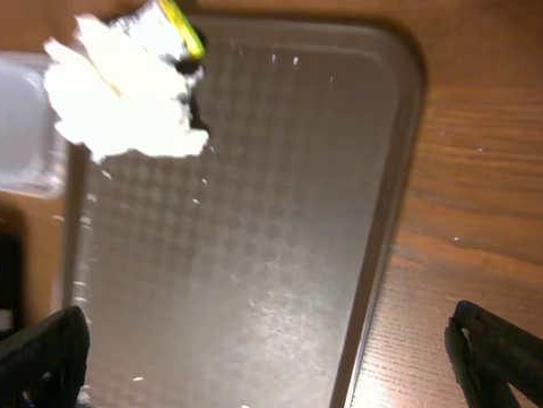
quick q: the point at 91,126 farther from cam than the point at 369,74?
yes

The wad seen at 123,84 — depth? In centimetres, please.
29.6 cm

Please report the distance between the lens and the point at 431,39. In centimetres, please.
25.1 cm

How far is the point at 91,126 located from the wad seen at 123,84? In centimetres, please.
5.0 cm

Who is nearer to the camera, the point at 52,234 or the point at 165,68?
the point at 165,68

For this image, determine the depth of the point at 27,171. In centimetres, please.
37.3 cm

